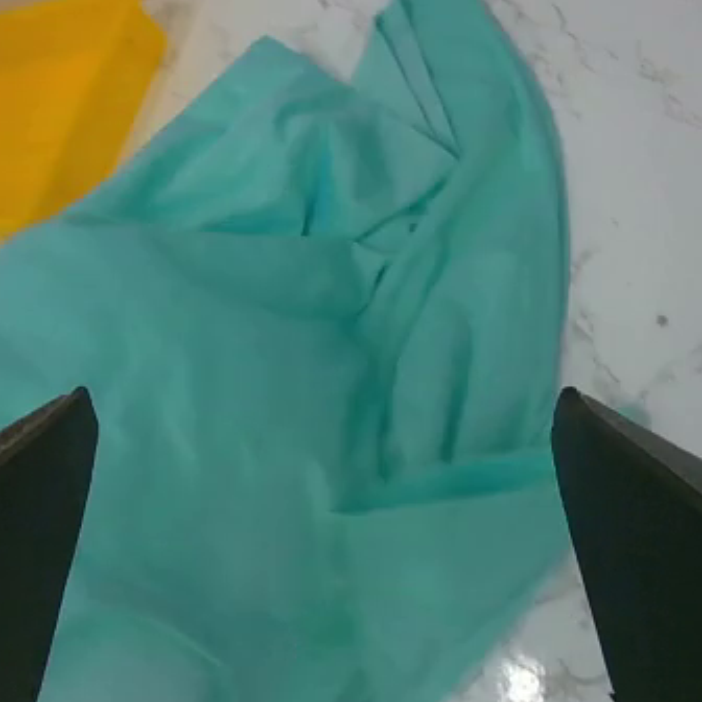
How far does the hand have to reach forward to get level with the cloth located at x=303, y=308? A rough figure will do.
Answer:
22 centimetres
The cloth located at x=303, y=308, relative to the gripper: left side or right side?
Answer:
left
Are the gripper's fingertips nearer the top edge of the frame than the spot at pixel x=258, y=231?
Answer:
no
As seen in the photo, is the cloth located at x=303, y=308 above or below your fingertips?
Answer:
above
